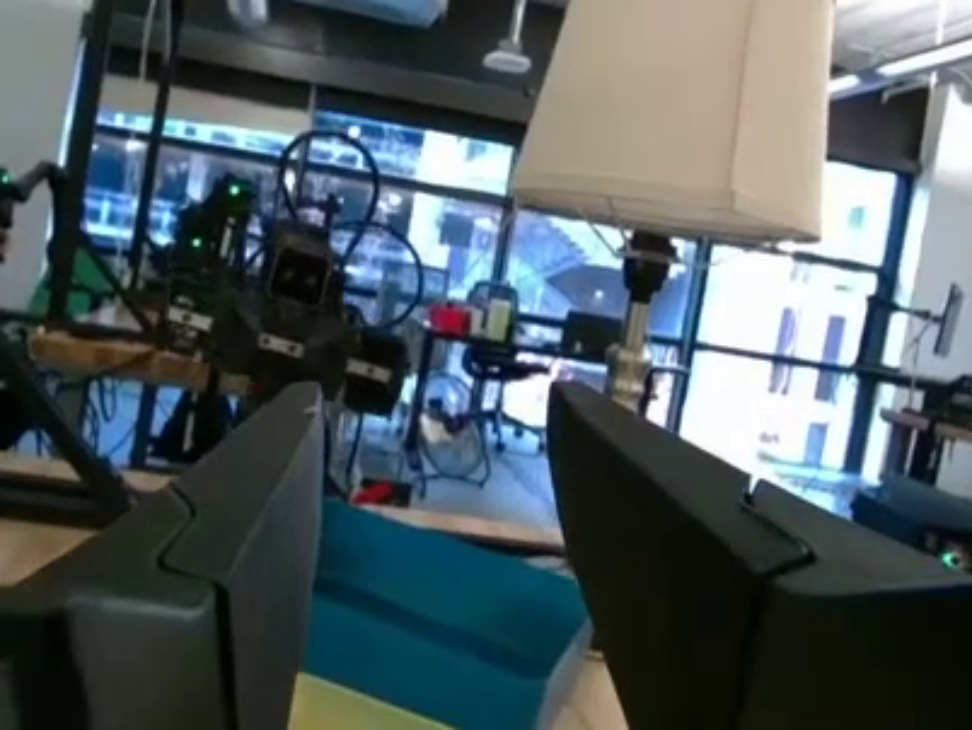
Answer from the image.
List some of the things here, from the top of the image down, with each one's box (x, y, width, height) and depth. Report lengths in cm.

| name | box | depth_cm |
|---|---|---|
| computer monitor | [933, 283, 32, 75] | 396.5 |
| red object | [428, 305, 43, 31] | 442.1 |
| blue box | [305, 503, 285, 227] | 63.8 |

